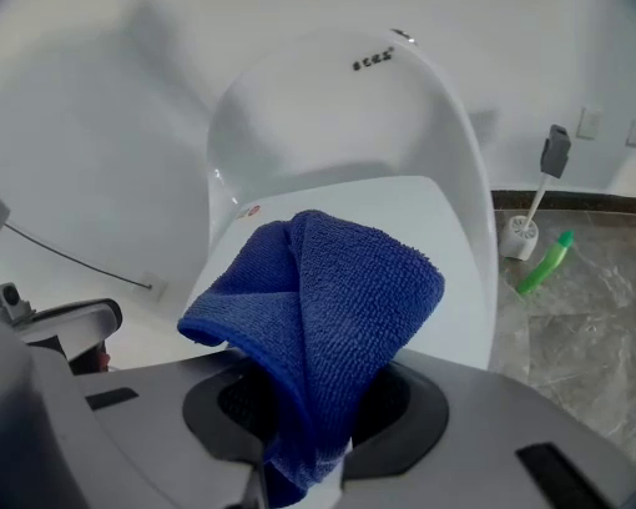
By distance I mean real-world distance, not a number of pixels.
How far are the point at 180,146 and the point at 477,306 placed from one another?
36.12 inches

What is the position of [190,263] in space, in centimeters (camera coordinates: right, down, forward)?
(-47.5, 3.8, 62.5)

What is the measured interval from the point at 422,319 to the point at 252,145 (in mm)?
327

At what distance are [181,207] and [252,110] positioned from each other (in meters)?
0.55

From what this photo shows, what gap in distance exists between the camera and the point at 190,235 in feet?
2.06

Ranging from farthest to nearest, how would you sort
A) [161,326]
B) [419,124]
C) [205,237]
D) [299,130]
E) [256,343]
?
1. [205,237]
2. [161,326]
3. [299,130]
4. [419,124]
5. [256,343]

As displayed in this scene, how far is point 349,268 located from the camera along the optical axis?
3.04 inches

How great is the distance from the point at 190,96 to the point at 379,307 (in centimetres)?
86.4

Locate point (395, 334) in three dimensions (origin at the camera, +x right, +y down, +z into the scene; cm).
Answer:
(2.9, 3.0, 6.5)

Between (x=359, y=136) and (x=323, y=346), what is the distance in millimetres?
250

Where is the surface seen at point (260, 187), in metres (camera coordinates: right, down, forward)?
(-0.105, -0.120, 0.322)

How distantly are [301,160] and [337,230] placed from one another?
0.23 m

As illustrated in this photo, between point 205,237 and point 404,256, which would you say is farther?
point 205,237

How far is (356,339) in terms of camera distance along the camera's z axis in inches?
2.49

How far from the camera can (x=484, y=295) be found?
0.402 feet

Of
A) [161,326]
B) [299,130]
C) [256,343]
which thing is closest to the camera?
[256,343]

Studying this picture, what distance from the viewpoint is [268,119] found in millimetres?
239

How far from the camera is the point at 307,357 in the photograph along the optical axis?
67 mm

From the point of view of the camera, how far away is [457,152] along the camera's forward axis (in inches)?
5.82

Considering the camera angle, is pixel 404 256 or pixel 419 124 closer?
pixel 404 256

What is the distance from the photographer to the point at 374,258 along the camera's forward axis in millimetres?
75

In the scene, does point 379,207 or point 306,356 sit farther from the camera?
point 379,207

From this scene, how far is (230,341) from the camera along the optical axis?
6.4cm
